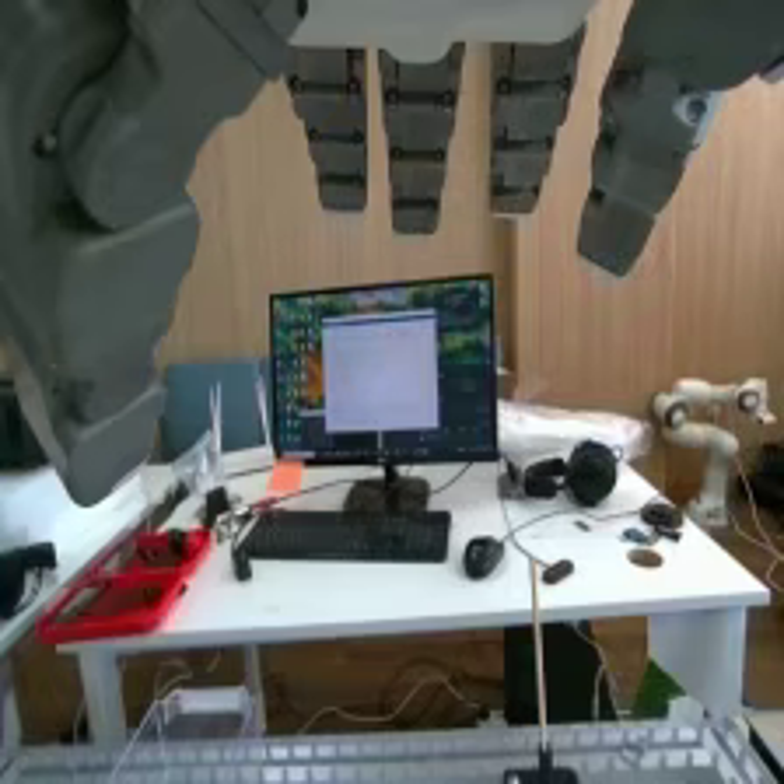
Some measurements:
[request] Work out how long the monitor is.
[reply] 54 centimeters
[request] Quick one: depth of the monitor?
[reply] 115 centimeters
